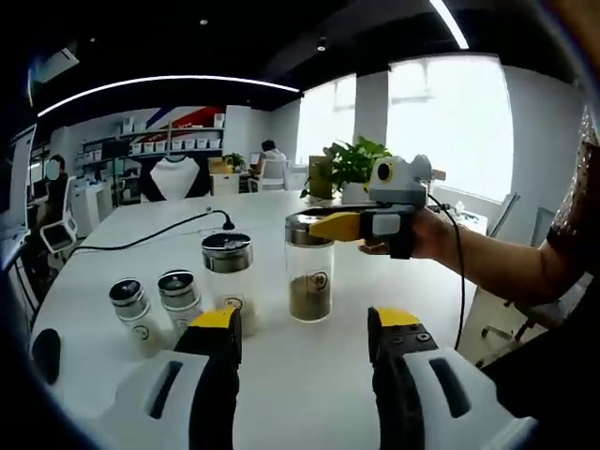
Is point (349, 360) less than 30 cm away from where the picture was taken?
Yep
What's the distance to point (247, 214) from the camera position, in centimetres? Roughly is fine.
75 cm
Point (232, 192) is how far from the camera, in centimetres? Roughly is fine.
281 cm
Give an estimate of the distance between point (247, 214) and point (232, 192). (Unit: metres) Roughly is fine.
2.27 m
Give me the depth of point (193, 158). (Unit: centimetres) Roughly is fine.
106 cm
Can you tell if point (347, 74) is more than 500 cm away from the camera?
Nope
